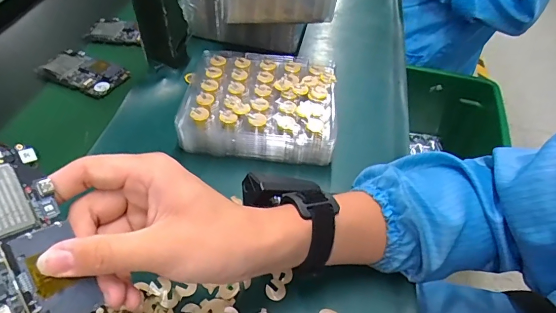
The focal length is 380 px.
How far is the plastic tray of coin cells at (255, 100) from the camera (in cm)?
46.1
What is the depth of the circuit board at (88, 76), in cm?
53.2
